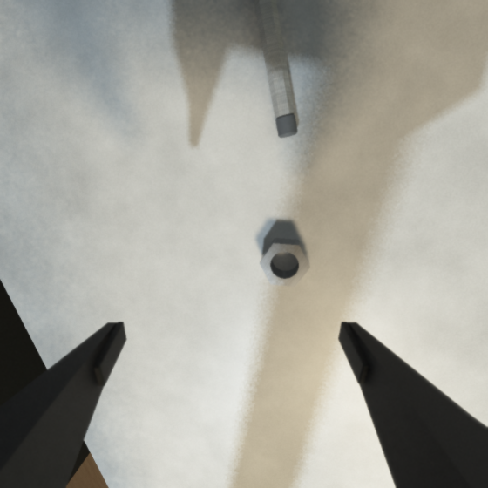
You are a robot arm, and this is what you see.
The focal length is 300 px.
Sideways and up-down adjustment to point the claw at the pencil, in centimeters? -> Just 2.3cm right and 9.8cm up.
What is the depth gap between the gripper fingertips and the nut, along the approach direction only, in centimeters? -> Still 6.4cm.
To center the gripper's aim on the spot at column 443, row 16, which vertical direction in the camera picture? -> Go up to aim at the spot at column 443, row 16.
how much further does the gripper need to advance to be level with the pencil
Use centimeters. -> 8.2cm in the pointing direction.
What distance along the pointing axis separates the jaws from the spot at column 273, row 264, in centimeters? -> Around 7.2cm to go.
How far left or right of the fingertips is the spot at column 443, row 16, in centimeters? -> Looks like 10.2cm right.
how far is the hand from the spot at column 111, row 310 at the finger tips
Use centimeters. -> roughly 14.0cm
